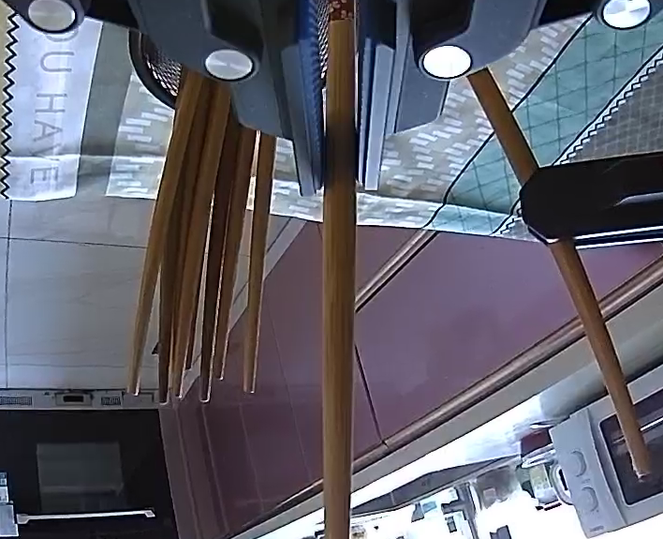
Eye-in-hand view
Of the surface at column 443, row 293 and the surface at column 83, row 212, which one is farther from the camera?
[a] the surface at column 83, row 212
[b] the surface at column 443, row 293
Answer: [a] the surface at column 83, row 212
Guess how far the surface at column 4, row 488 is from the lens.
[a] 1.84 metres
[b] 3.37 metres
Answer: [a] 1.84 metres
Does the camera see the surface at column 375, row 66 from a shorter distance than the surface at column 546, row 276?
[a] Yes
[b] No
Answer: [a] Yes
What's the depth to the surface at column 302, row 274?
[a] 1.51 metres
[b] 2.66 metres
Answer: [a] 1.51 metres
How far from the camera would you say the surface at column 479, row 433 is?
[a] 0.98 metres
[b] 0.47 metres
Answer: [a] 0.98 metres
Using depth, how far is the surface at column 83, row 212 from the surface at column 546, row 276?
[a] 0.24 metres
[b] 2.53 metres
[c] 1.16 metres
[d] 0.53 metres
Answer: [c] 1.16 metres
